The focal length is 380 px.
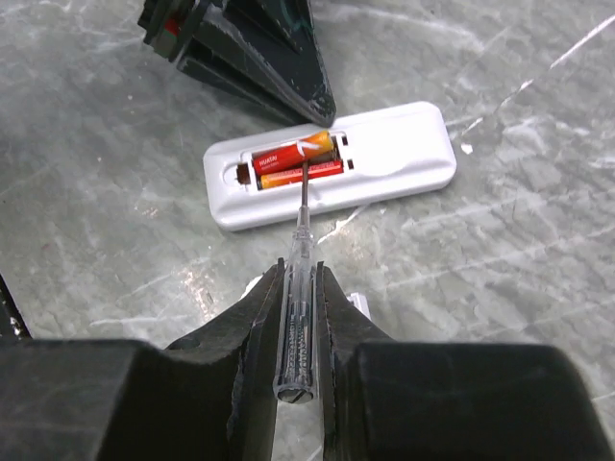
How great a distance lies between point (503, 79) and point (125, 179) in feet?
0.766

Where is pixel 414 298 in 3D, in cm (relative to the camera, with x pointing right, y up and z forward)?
(5.1, -3.6, 19.4)

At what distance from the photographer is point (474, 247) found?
19.9 cm

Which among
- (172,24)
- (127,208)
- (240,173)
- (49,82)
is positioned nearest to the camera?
(172,24)

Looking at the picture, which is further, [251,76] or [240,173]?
[240,173]

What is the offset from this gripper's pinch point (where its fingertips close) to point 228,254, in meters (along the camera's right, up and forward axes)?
(-0.042, 0.004, 0.058)

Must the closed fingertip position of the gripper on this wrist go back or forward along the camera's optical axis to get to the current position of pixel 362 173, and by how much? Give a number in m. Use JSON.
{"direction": "forward", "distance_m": 0.048}

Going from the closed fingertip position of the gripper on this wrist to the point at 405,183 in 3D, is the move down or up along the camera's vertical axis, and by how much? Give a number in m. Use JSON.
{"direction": "up", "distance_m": 0.042}

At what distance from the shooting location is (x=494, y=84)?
0.223 metres

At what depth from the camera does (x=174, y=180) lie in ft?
0.726

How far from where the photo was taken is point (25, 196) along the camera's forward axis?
226mm

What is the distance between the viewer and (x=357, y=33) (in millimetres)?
240

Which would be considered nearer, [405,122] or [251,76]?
[251,76]

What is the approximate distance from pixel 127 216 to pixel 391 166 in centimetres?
15.2

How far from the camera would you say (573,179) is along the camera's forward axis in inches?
8.07

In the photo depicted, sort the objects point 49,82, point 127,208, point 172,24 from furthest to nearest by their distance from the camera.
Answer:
1. point 49,82
2. point 127,208
3. point 172,24

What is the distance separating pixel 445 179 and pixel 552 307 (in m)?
0.084

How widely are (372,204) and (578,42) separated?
0.164m

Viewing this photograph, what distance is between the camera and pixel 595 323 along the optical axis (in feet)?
0.607

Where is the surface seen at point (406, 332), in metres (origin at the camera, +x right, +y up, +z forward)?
(0.047, -0.053, 0.190)

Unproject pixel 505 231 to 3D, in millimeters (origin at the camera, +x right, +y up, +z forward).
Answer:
(102, -2, 200)

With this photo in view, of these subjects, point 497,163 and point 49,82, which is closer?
point 497,163

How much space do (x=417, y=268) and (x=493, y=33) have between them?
15.8cm

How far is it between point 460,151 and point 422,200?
38 millimetres

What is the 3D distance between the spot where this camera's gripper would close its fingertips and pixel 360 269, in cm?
5.9

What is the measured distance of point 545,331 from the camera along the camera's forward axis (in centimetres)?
18.6

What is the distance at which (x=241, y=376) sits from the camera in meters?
0.061
